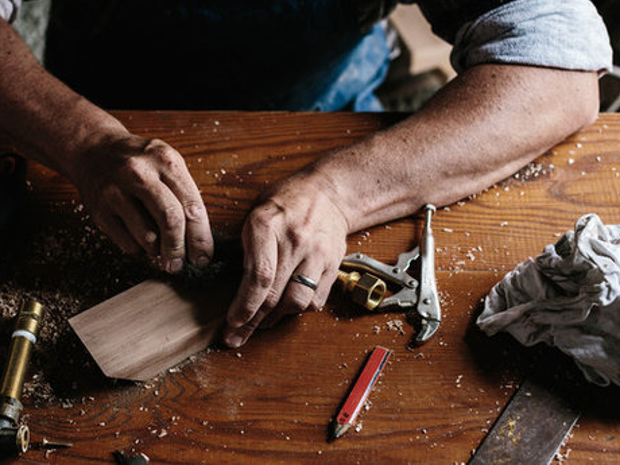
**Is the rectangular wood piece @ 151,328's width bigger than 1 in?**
yes

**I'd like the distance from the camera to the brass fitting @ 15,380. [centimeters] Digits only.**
77.9

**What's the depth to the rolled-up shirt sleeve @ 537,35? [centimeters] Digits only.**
91.1

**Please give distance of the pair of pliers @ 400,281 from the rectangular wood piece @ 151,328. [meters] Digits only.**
0.229

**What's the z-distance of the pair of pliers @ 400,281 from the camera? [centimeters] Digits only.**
84.6

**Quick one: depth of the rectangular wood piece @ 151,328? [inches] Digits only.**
31.8

